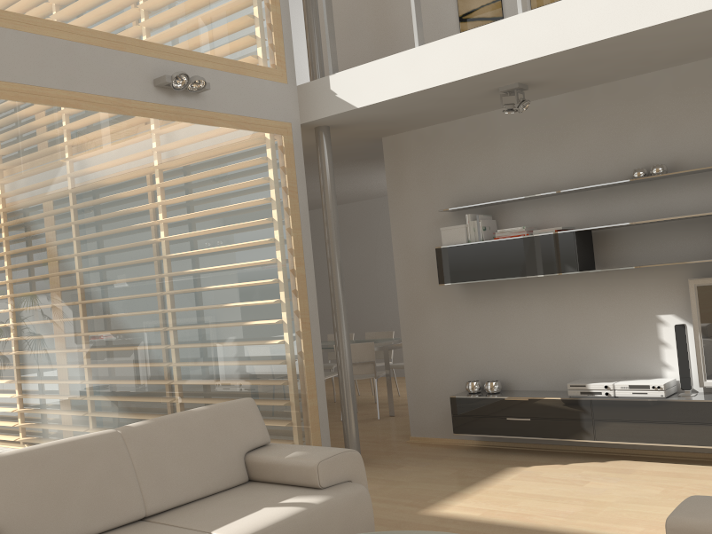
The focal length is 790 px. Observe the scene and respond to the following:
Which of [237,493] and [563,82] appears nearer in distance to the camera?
[237,493]

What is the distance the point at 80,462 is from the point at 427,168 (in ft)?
13.2

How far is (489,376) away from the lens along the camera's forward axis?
639 cm

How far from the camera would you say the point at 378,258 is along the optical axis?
11893 mm

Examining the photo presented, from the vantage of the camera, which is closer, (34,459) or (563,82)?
(34,459)

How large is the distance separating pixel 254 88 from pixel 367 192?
5.27 m

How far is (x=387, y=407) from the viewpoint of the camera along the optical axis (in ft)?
29.3

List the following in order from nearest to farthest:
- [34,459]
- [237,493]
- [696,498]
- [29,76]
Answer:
[696,498] → [34,459] → [237,493] → [29,76]

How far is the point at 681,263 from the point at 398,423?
362cm

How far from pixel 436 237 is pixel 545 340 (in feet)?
4.21

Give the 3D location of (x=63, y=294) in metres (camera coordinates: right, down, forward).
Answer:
(-1.65, 0.15, 4.47)

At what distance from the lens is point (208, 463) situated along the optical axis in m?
4.01

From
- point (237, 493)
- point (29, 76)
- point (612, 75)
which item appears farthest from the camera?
point (612, 75)

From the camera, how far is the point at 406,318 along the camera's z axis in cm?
690

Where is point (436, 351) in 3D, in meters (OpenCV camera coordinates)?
(0.69, 0.72, 6.71)

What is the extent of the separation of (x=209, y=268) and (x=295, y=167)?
3.88 ft

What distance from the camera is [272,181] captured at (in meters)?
5.82

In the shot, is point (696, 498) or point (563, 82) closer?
point (696, 498)

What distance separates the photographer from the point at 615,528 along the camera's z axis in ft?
13.6

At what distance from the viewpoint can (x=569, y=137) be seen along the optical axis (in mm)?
5864

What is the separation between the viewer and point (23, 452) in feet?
11.2

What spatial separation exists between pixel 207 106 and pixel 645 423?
3.68m

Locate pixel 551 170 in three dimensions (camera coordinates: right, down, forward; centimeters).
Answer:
(149, -73, 597)
